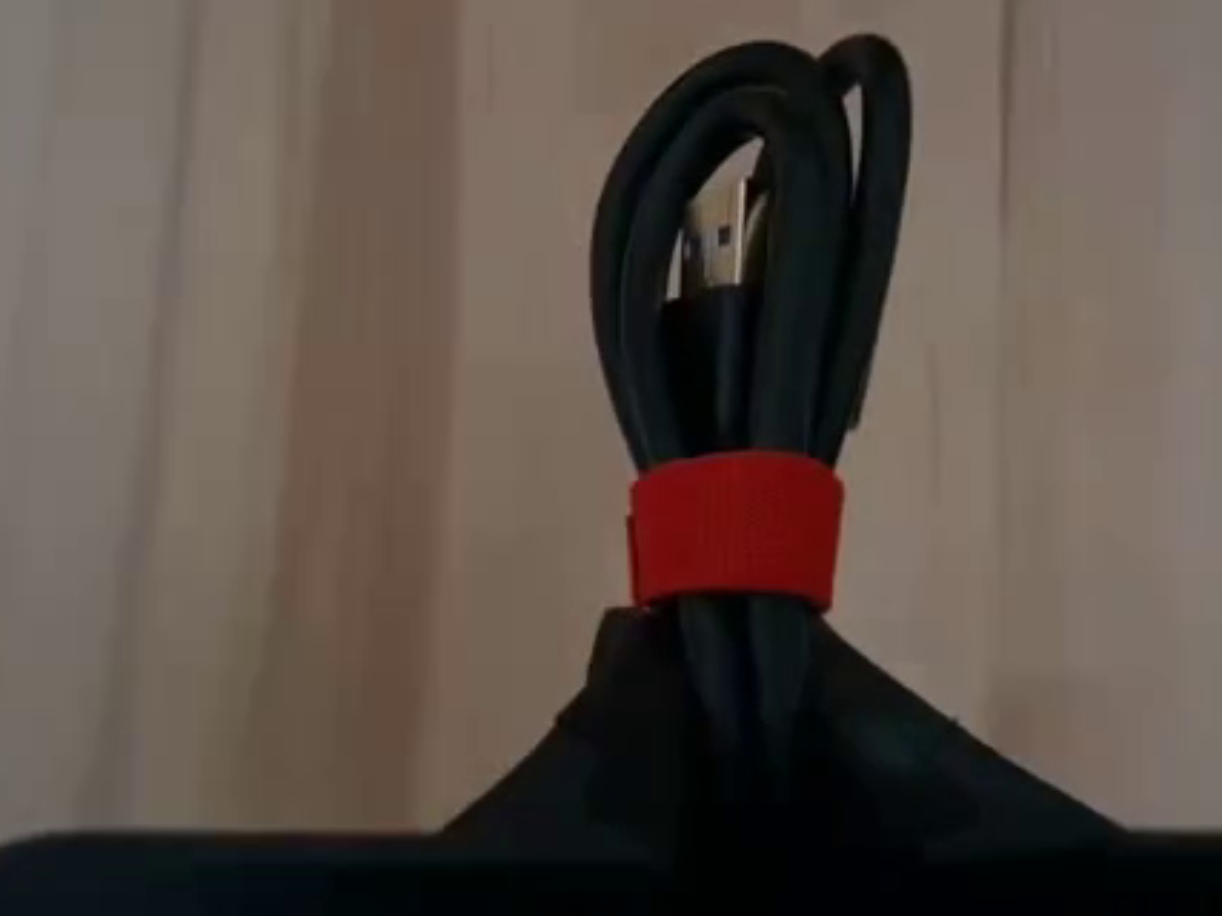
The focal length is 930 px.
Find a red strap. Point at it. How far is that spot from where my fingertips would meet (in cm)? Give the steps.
Where the fingertips would meet: at (743, 663), depth: about 11.0 cm
Red strap: at (739, 530), depth: about 9.0 cm
Forward = object depth - fingertip depth = 9.0 - 11.0 = -2.0 cm
Right of the fingertips: about -0.2 cm
Down from the fingertips: about -1.6 cm
Total distance = sqrt(forward^2 + right^2 + down^2) = sqrt((-2.0)^2 + (-0.2)^2 + (-1.6)^2) = 2.6 cm
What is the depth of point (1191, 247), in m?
0.205
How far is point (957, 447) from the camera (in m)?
0.188
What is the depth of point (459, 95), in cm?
17.5
